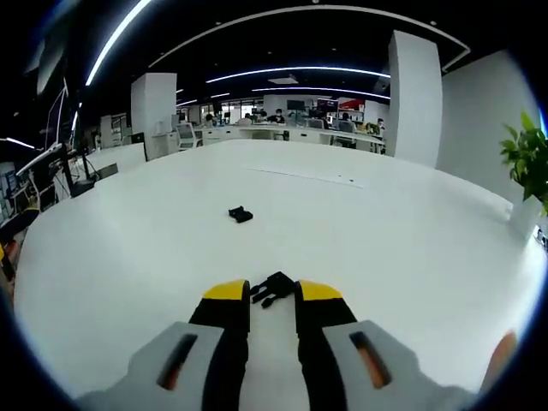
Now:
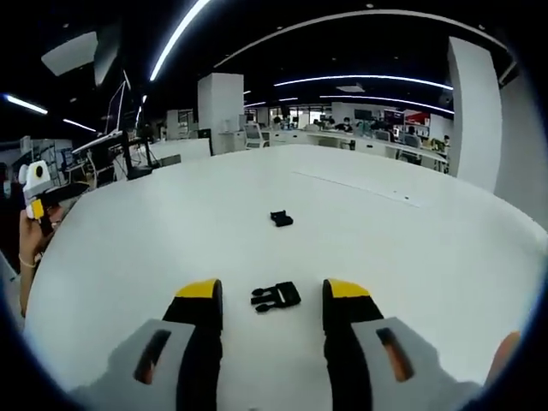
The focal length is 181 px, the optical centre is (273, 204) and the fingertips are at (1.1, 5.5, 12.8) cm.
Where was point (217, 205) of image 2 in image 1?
[172, 210]
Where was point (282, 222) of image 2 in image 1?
[242, 217]
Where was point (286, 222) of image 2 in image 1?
[246, 217]
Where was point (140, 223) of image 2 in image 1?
[98, 243]
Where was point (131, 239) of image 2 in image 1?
[94, 263]
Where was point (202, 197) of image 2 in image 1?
[153, 205]
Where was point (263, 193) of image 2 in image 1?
[216, 192]
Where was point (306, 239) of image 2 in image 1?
[269, 231]
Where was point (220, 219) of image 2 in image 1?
[179, 225]
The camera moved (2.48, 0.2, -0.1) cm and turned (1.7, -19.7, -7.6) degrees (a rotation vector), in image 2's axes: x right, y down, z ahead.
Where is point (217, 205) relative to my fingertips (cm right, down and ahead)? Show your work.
Match in image 1: (172, 210)
Lens distortion: too large to triangulate
Estimated depth ~ 26.6 cm
Right of the camera ~ -8.4 cm
Down from the camera ~ 0.1 cm
From the fingertips = (right, down, depth) - fingertips = (-8.4, 0.1, 26.6) - (1.1, 5.5, 12.8) = (-9.5, -5.4, 13.8) cm
Is that point where the fingertips would close? no
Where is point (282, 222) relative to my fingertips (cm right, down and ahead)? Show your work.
Match in image 1: (242, 217)
Lens distortion: small
Without the rotation = (242, 217) rotated by (-1.7, 19.7, 7.6) degrees = (303, 222)
Shift in x = 303 - 282 = 21 px
Pixels from centre = 303 - 273 = 30 px
Depth = (focal length * move right - pixels from centre * move ahead) / shift = (181 * 2.48 - 30 * (-0.1)) / 21 = (448.88 - (-3)) / 21 = 451.88 / 21 = 21.5 cm
Right of the camera = (x - centre x) * depth / focal length = (282 - 273) * 21.5 / 181 = 1.1 cm
Down from the camera = (y - centre y) * depth / focal length = (222 - 204) * 21.5 / 181 = 2.1 cm
From the fingertips = (right, down, depth) - fingertips = (1.1, 2.1, 21.5) - (1.1, 5.5, 12.8) = (0.0, -3.4, 8.7) cm
Is that point where the fingertips would close? no
